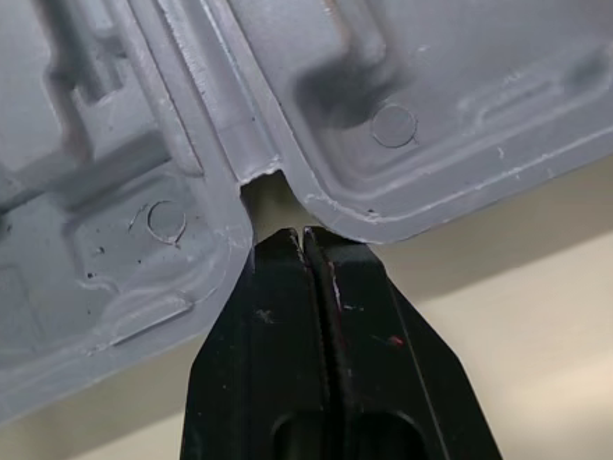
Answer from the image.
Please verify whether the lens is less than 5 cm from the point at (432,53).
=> nope
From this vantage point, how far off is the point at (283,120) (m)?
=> Looks like 0.090 m.
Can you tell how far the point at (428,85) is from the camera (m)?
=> It's roughly 0.100 m from the lens.
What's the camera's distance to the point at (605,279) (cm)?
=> About 10.0 cm from the camera.
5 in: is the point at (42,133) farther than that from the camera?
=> nope
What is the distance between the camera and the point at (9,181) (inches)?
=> Looks like 4.1 in.
